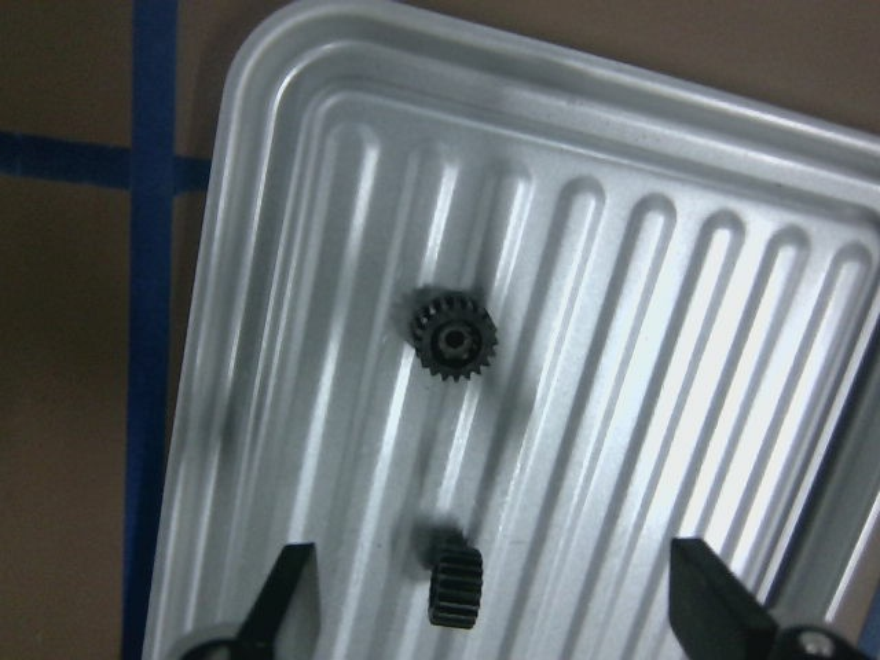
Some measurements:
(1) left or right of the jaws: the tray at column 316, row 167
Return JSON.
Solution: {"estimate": "left"}
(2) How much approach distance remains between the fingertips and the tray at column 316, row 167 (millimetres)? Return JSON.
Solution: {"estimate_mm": 7}
